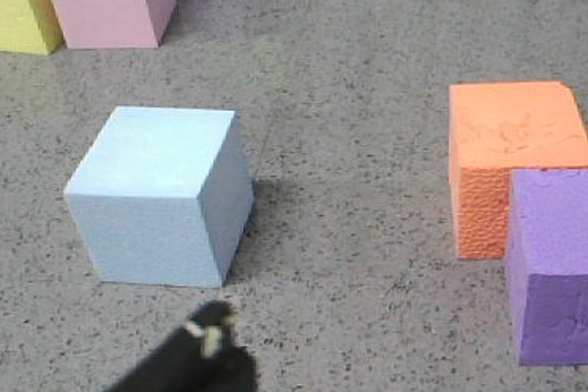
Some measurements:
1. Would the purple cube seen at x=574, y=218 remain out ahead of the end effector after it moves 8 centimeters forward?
Yes.
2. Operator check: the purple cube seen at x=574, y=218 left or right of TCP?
Pretty sure it's right.
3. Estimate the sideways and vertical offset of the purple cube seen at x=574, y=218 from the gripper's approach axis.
It's 6.3 centimeters right and 6.9 centimeters down.
